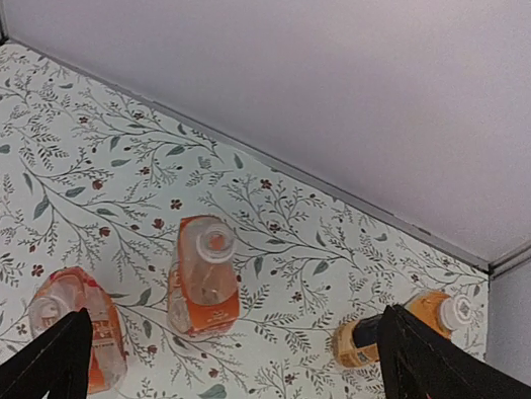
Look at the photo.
Q: how far apart the white cap at (x=456, y=307) and the bottle cap at (x=215, y=243)
a) 18 inches
b) 2 inches
c) 4 inches
d) 9 inches
A: d
